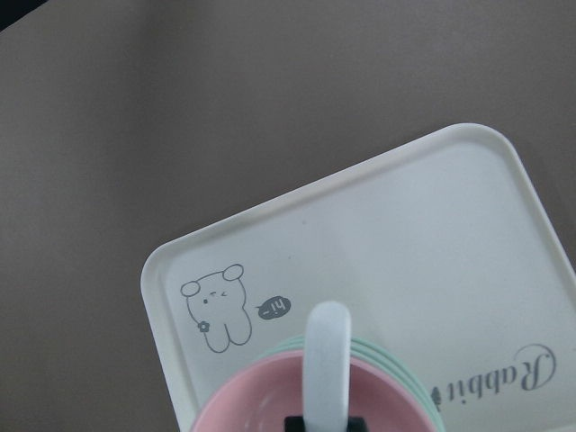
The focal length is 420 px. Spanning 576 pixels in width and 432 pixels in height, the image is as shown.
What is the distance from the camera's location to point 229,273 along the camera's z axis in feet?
1.121

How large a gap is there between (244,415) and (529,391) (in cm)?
18.7

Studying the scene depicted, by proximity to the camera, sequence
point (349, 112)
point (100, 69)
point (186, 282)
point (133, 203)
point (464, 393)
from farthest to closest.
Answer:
1. point (100, 69)
2. point (133, 203)
3. point (186, 282)
4. point (349, 112)
5. point (464, 393)

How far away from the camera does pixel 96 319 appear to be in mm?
374

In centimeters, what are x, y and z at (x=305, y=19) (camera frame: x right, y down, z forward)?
(1.4, -16.3, 34.7)

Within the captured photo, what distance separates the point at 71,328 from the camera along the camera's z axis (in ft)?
1.249

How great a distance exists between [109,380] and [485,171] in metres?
0.352

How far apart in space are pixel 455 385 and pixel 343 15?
0.962ft

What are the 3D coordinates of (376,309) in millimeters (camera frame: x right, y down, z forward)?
(64, 70, 307)

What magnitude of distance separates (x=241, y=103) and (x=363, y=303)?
0.192m

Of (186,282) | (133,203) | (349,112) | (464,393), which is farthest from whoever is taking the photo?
(133,203)

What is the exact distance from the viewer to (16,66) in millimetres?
434

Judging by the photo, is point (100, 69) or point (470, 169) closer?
point (470, 169)

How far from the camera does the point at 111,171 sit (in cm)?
38.6

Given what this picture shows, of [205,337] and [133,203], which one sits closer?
[205,337]

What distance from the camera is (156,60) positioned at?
385 mm

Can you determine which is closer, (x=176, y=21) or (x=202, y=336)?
(x=202, y=336)

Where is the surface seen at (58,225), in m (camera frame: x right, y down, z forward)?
(-0.221, 0.010, 0.397)

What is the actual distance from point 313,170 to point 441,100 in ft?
0.355

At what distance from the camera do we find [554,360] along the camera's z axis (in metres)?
0.272

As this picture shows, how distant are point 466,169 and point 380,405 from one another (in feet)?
0.563

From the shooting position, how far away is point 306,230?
32.7cm

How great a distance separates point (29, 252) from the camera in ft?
1.324
